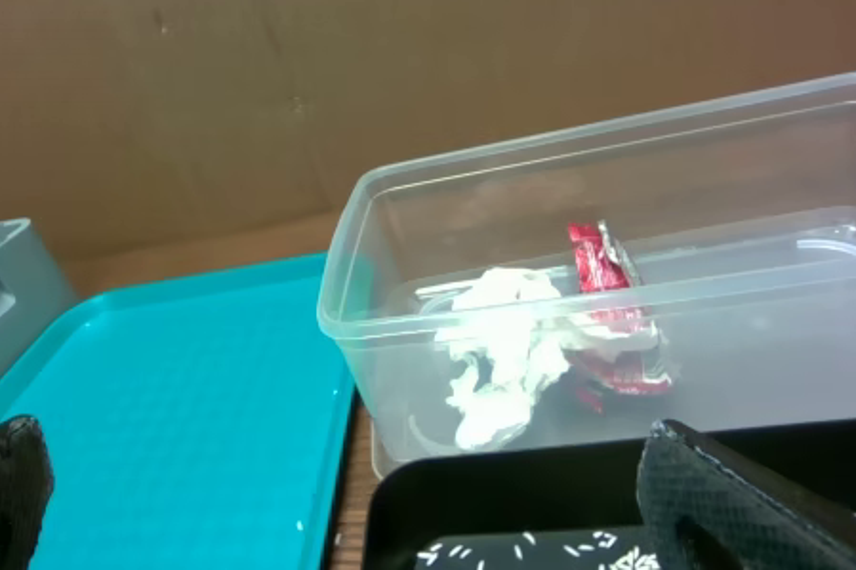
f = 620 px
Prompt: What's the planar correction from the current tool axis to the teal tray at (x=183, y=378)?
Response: Left by 0.118 m, down by 0.220 m.

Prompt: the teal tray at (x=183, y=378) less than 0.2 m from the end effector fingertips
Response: No.

